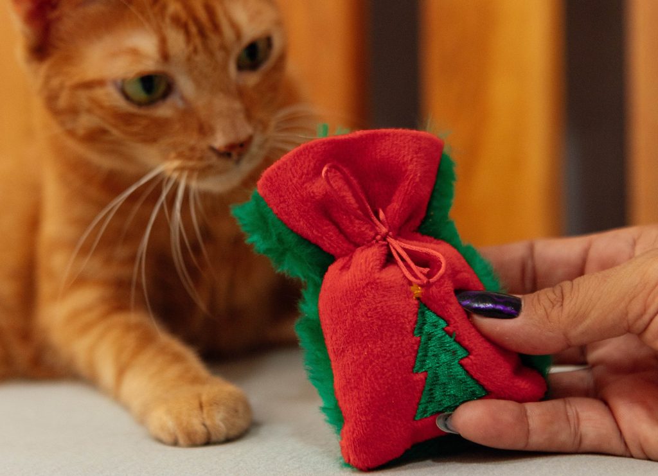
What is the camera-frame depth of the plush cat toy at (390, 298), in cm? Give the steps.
Edge pixels: (307, 142), (439, 437)
Real size across the view ≈ 8.8 cm
Size in pixels = sqrt((439 - 307)^2 + (437 - 142)^2) = 323 px
Focal length ≈ 1130 px
Distance = focal length * real size / size in pixels = 1130 * 8.8 / 323 = 30.8 cm
